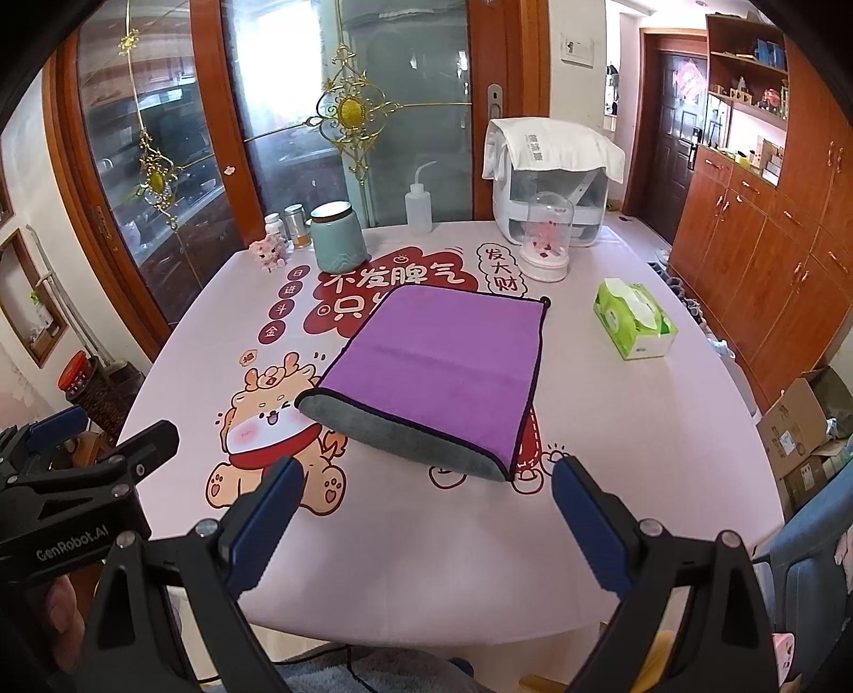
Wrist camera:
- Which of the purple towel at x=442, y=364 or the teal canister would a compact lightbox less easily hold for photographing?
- the purple towel
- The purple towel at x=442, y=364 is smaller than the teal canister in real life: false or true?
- false
